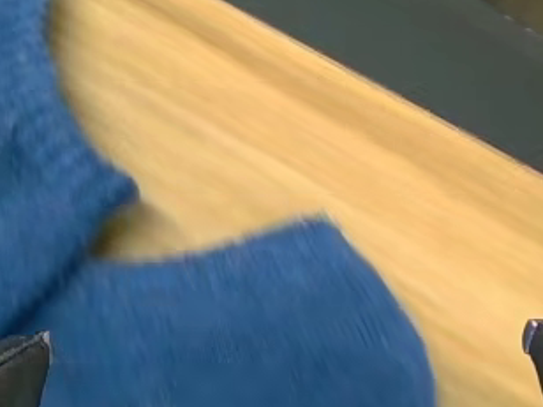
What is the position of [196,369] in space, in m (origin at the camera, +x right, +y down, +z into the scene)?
(-0.016, 0.036, 0.148)

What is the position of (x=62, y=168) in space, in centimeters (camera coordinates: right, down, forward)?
(-5.0, -0.8, 16.4)

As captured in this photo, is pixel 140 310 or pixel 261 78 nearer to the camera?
pixel 140 310

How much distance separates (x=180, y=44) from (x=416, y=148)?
0.072 m

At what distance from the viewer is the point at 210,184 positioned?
0.590 feet

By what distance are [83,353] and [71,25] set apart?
98mm

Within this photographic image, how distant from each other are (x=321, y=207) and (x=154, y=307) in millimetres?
53

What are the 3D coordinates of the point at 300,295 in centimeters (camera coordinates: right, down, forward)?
(0.7, 2.2, 16.2)

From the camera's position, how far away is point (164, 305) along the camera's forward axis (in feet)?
0.510

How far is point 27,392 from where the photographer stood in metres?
0.092

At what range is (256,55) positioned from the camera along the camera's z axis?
0.662 feet

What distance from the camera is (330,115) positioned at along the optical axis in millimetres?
197

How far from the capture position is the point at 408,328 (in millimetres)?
163

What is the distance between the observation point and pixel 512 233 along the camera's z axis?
18.6 cm

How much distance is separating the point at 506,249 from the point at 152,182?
0.094 m

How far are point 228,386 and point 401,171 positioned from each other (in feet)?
0.259

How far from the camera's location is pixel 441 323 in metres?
0.170

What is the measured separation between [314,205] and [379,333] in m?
0.039

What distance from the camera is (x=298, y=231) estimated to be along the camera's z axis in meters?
0.173

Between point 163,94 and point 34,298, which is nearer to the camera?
point 34,298
